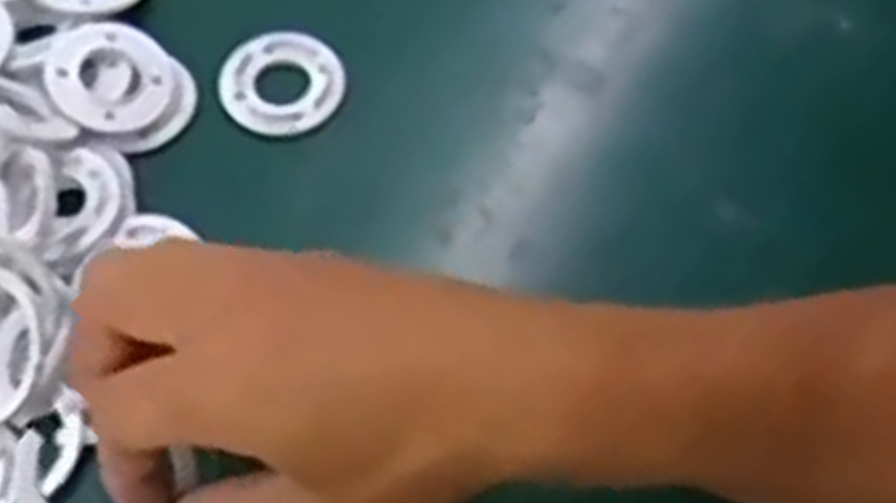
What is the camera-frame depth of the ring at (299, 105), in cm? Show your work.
Opposite edges: (216, 84), (347, 84)
Physical size parallel to the image plane ≈ 4.8 cm
Size in the image = 347 - 216 = 131 px
Focal length ≈ 1400 px
Depth = focal length × physical size / size in the image = 1400 × 4.8 / 131 = 51.3 cm
